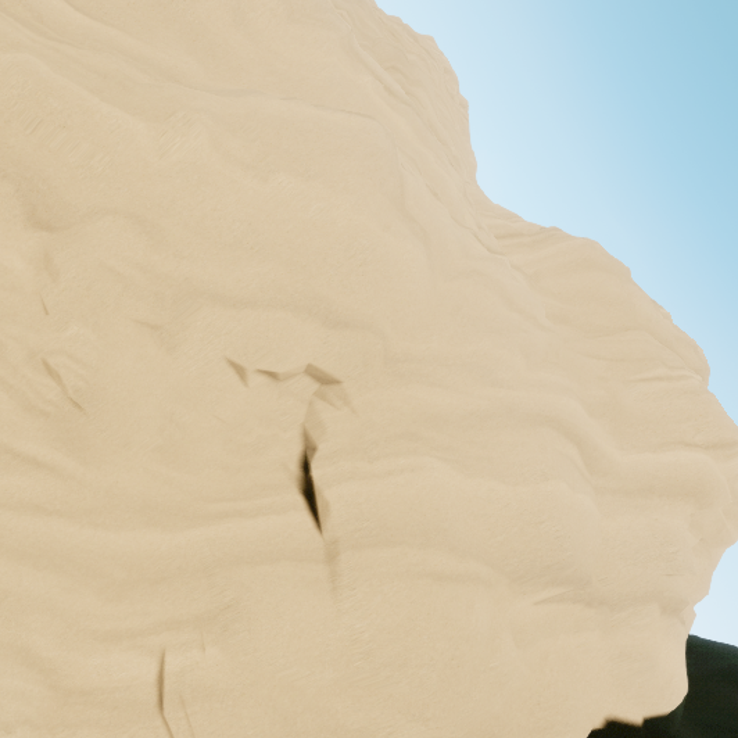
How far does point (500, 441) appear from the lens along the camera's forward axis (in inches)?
293

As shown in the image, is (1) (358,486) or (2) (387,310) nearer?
(1) (358,486)

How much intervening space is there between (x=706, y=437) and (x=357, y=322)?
6983 millimetres

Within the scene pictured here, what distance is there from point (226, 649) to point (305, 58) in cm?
1000

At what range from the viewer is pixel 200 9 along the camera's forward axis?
25.4 ft

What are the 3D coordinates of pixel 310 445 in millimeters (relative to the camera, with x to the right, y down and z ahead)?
(-1002, 1296, 7479)

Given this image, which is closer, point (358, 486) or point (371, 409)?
point (358, 486)

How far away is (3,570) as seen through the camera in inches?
235

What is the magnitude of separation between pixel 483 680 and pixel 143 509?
5.59 metres

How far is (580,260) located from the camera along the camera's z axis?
1081cm

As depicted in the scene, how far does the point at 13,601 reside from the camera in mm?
5964

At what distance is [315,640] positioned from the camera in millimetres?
6063

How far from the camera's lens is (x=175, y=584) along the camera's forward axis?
6.58 metres

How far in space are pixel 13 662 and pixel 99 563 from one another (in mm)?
1451

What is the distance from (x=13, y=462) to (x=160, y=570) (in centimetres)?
260

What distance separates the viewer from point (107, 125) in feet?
20.4

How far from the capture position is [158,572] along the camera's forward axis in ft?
22.1

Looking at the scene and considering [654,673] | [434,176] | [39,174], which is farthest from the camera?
[434,176]

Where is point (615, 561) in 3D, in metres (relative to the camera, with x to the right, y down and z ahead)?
(4.12, 3.21, 7.53)

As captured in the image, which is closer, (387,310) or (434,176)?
(387,310)

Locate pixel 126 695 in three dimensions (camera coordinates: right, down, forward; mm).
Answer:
(-3334, 4490, 6057)

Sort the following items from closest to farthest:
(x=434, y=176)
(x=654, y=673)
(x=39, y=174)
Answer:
(x=39, y=174) → (x=654, y=673) → (x=434, y=176)

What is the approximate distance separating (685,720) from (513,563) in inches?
236
